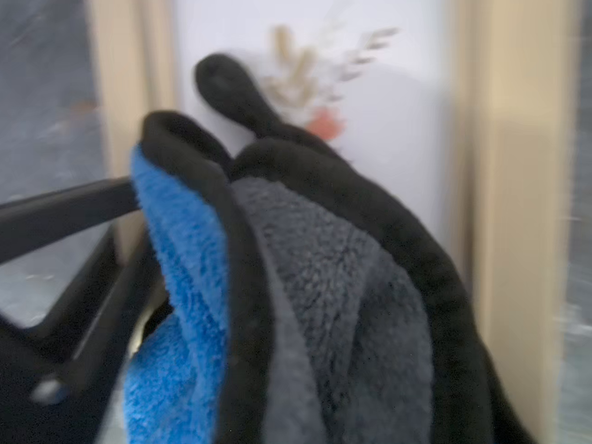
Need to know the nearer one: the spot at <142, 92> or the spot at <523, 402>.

The spot at <523, 402>.

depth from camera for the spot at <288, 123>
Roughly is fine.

10 centimetres.

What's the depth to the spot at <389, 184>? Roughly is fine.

9 centimetres.

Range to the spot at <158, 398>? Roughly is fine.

8 centimetres.

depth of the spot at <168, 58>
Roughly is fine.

11 centimetres.

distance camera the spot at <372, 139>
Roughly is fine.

10 centimetres.

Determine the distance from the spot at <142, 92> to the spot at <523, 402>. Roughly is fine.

15 centimetres.

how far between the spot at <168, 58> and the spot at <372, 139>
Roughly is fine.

8 centimetres.

